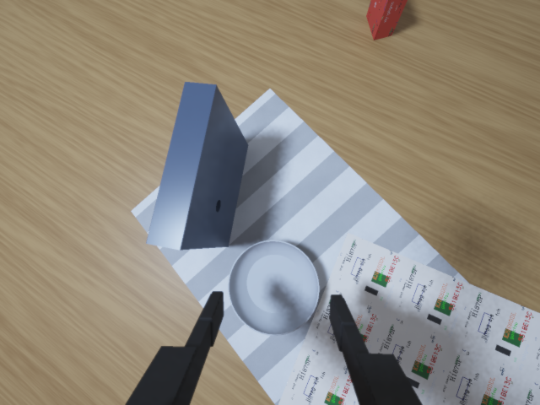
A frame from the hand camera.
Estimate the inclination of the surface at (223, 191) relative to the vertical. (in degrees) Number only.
0

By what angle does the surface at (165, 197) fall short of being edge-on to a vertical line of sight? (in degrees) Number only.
90

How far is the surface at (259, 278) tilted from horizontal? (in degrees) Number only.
0

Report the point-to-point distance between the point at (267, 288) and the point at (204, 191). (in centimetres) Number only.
12.0

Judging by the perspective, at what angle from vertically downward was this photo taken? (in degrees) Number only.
11

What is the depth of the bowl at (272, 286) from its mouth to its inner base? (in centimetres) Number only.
1.8

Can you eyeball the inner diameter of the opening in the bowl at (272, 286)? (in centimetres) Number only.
8.1

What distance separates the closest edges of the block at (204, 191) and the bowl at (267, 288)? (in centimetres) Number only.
1.8

